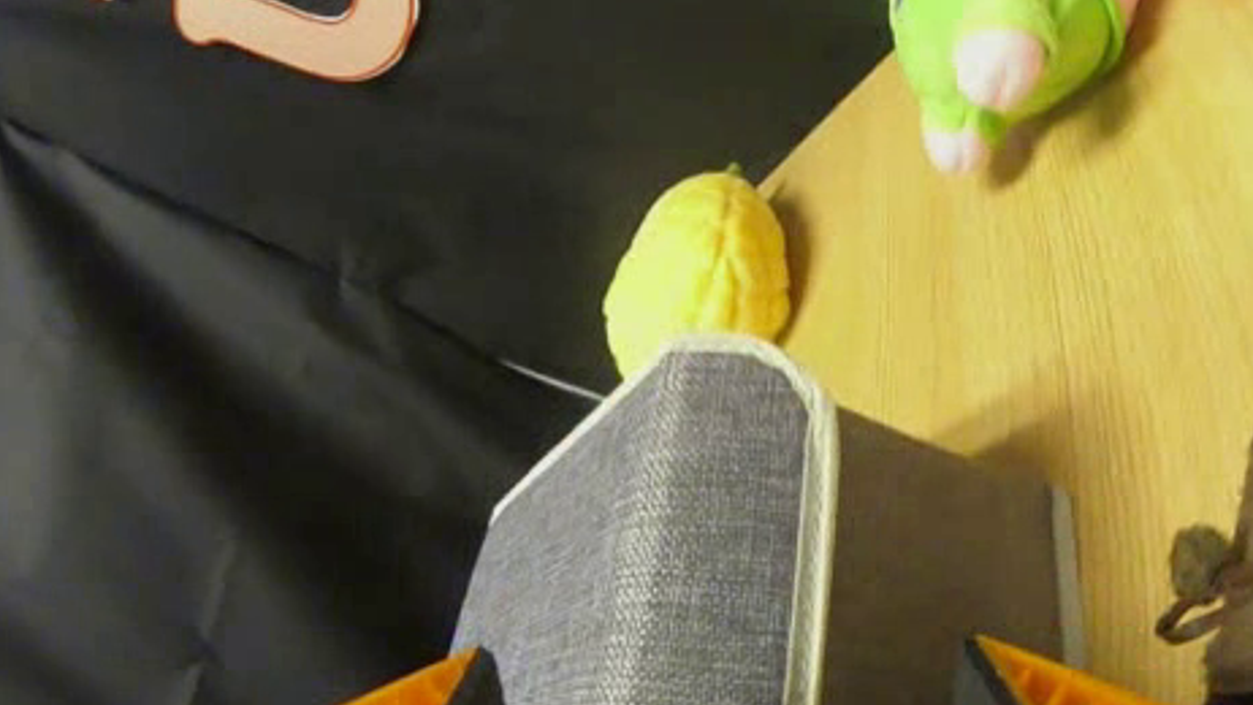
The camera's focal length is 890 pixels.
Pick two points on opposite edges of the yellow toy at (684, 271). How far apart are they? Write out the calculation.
True size ~ 14.2 cm
Edge pixels: (604, 290), (787, 247)
Size in pixels = sqrt((787 - 604)**2 + (290 - 247)**2) = 188 px
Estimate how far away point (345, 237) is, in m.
1.153
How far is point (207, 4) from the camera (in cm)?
84.1
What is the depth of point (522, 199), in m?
1.050
